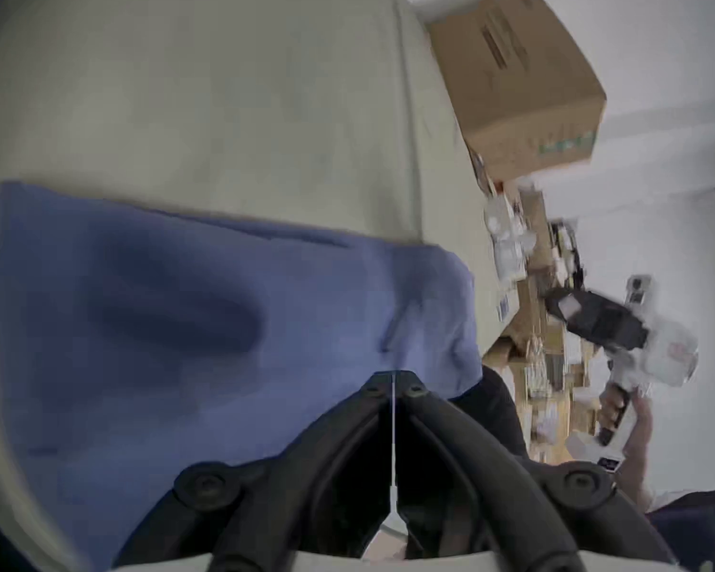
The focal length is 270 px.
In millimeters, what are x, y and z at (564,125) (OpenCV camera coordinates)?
(668, -520, 600)

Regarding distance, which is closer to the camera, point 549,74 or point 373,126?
point 373,126

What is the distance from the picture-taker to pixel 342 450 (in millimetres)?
69

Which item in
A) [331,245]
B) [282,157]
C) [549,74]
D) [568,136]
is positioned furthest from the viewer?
[568,136]

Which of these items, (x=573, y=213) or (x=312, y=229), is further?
(x=573, y=213)

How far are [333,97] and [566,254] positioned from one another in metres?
2.808

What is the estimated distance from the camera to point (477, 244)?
59.4cm

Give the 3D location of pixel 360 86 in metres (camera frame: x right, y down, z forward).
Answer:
(-0.003, -0.241, 0.271)

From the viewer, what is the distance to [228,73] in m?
0.140

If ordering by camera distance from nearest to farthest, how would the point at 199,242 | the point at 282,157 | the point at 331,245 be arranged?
the point at 199,242, the point at 282,157, the point at 331,245

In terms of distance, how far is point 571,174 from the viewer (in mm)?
1931

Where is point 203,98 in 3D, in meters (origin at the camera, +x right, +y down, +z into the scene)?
(-0.103, -0.115, 0.128)

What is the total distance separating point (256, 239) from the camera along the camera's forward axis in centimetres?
15.7

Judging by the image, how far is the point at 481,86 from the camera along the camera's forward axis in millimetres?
655

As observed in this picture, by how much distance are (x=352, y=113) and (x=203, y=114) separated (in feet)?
0.564

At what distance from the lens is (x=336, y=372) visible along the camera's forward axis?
0.620 feet

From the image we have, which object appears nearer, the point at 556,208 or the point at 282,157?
the point at 282,157

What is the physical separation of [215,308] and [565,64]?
40.75 inches

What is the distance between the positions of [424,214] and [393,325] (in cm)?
18.8

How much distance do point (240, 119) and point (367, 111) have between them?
0.588ft

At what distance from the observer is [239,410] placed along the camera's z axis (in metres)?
0.131

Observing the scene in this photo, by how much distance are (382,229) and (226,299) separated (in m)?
0.177

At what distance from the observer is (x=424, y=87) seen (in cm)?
47.6
